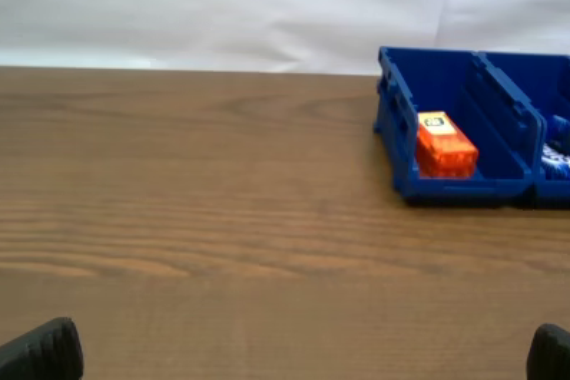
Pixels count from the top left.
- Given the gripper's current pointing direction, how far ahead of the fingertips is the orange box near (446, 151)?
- about 0.28 m
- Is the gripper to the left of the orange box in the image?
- yes
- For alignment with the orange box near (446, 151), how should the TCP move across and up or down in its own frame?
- 0.10 m to the right and 0.07 m down
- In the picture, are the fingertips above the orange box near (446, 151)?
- no
